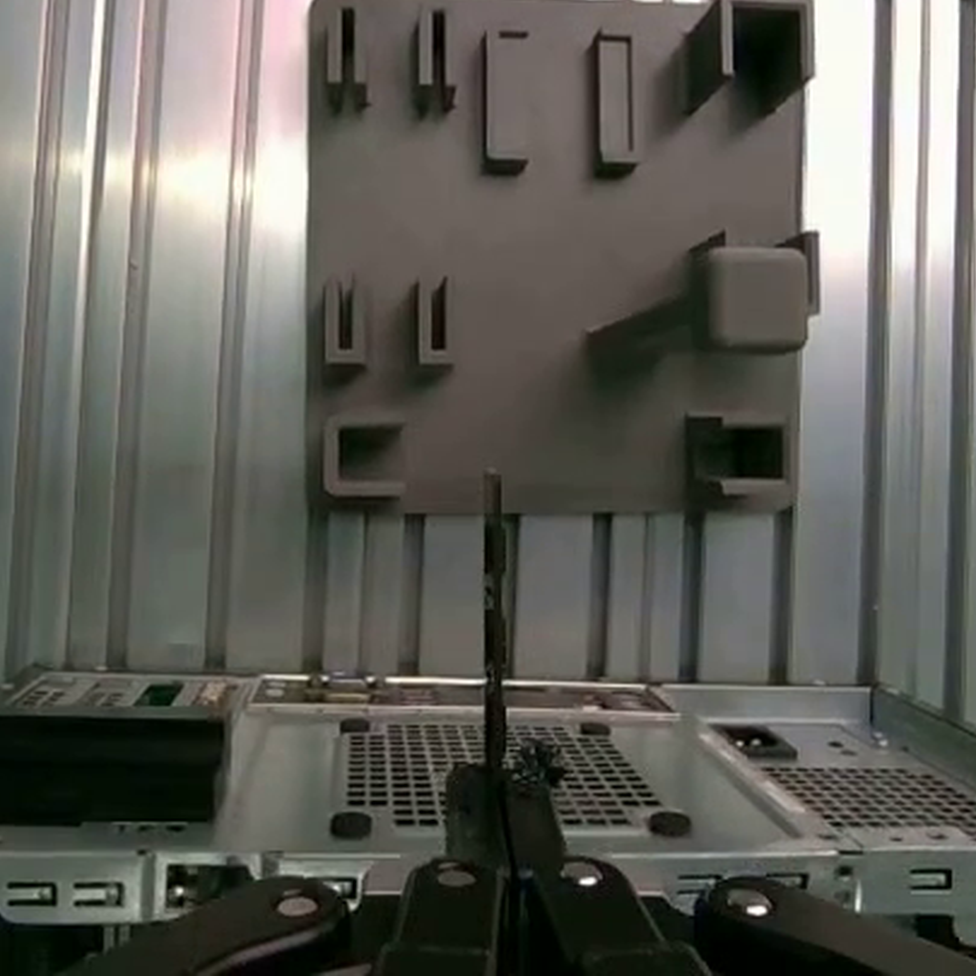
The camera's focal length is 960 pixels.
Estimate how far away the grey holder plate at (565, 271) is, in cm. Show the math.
True span: about 21.5 cm
Opposite edges: (561, 513), (565, 2)
Span in pixels = sqrt((565 - 561)^2 + (513 - 2)^2) = 511 px
Distance from the camera = focal length * true span / span in pixels = 960 * 21.5 / 511 = 40.4 cm
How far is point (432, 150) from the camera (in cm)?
39.6
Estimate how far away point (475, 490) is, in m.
0.393
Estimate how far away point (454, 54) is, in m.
0.379
